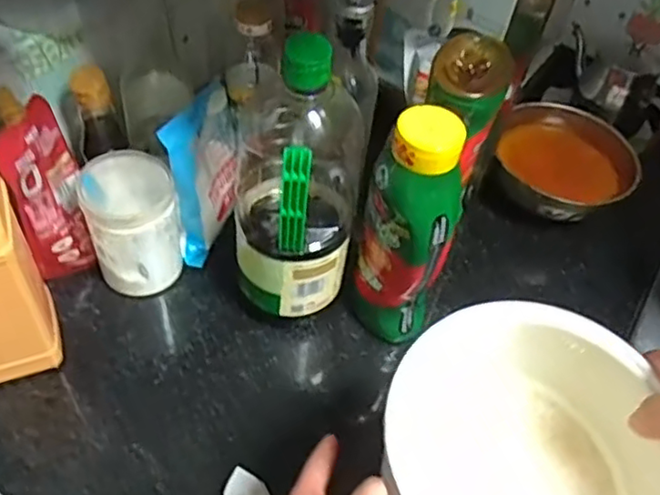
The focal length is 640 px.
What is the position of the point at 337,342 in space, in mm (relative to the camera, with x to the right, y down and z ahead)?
(7, 94, 632)

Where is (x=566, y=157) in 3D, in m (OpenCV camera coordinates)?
(0.290, -0.110, 0.781)

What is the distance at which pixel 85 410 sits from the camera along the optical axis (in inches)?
22.18

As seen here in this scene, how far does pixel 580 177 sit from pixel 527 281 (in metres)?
0.16

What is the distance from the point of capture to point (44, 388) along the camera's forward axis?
57.4cm

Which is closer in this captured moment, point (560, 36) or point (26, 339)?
point (26, 339)

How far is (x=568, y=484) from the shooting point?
0.41 m

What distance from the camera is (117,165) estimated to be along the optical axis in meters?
0.61

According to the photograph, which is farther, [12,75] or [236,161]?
[236,161]

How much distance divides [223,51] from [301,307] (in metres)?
0.31

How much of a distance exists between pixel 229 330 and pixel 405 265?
0.19 meters

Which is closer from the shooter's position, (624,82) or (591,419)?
(591,419)

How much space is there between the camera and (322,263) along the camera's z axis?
0.57 m

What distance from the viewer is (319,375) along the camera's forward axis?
606 millimetres

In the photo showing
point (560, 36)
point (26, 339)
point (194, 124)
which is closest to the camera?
point (26, 339)

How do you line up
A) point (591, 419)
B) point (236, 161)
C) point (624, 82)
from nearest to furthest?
point (591, 419) → point (236, 161) → point (624, 82)

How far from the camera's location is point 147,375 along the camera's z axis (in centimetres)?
59.0

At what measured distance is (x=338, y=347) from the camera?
62.9 centimetres

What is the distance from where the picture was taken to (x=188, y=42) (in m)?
0.73

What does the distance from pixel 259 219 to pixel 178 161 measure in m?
0.10

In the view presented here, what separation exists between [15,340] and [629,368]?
467 millimetres

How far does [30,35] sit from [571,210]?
1.858 ft

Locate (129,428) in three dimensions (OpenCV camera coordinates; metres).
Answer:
(-0.175, 0.158, 0.558)
